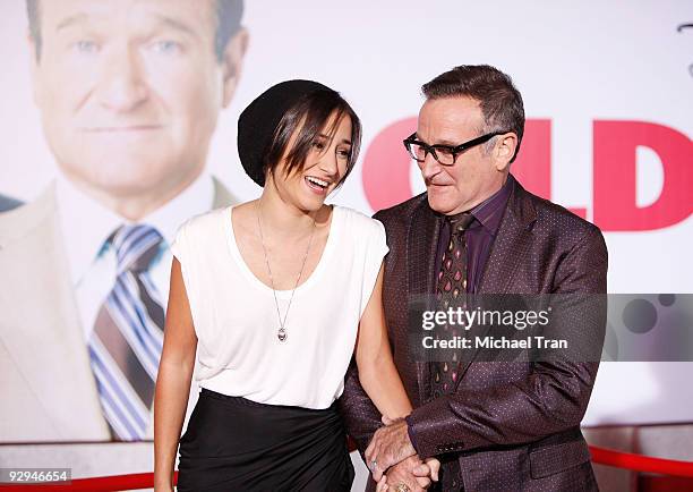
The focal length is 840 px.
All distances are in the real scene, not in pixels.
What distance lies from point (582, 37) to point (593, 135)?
44 cm

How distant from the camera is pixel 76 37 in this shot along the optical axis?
3504 millimetres

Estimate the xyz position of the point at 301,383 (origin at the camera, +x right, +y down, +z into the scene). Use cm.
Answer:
(-10, 31, 190)

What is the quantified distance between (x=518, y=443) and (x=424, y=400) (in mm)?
240

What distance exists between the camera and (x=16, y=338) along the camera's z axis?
139 inches

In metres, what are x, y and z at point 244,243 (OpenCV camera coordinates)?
(-0.24, -0.01, 1.95)

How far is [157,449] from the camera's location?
6.36ft

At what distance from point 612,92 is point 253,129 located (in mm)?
2461

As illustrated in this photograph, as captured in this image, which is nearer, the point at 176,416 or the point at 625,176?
the point at 176,416

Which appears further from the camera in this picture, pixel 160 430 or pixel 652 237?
pixel 652 237

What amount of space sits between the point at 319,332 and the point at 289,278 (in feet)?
0.47

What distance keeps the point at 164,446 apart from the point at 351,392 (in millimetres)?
456

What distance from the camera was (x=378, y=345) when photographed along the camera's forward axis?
205 centimetres

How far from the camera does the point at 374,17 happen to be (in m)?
3.67

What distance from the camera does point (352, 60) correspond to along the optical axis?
366 cm

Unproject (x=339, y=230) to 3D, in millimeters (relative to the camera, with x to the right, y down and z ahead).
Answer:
(-17, -36, 1986)

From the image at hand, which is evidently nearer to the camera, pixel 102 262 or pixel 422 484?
pixel 422 484

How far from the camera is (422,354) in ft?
6.63

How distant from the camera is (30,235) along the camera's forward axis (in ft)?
11.7

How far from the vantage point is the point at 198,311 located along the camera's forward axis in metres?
1.90

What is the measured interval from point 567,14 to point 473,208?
2.04 meters
